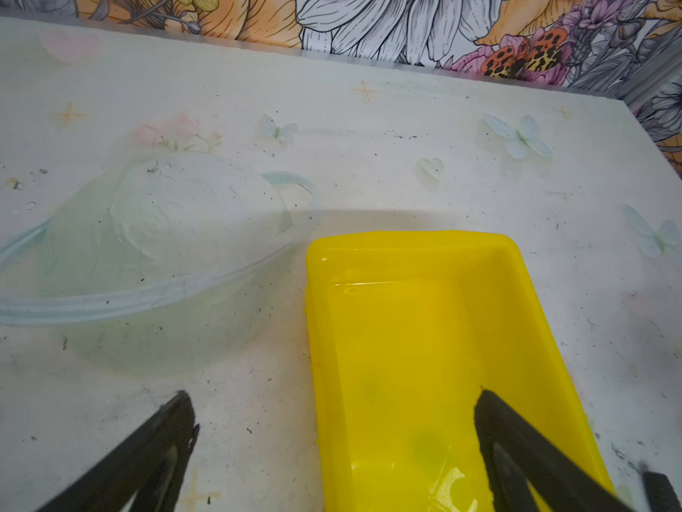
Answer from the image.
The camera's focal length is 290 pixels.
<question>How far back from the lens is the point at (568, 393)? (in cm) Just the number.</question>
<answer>21.1</answer>
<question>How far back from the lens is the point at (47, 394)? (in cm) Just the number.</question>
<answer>19.2</answer>
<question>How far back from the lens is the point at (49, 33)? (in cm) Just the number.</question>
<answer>30.2</answer>
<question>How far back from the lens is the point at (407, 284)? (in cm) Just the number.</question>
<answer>29.1</answer>
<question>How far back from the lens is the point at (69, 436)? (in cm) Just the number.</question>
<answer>18.7</answer>
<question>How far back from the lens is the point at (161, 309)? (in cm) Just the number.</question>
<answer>22.9</answer>
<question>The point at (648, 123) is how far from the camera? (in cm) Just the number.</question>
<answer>60.5</answer>
